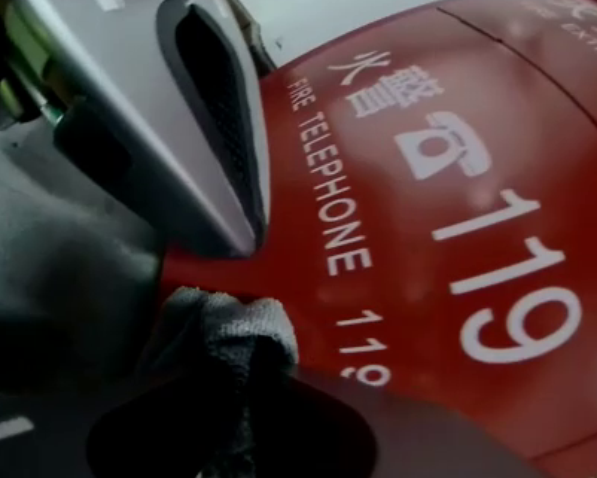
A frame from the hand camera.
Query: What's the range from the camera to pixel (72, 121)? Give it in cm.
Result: 2.9 cm
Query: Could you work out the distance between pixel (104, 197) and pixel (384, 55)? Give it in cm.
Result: 26.9 cm
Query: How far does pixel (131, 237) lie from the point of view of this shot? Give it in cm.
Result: 17.4 cm
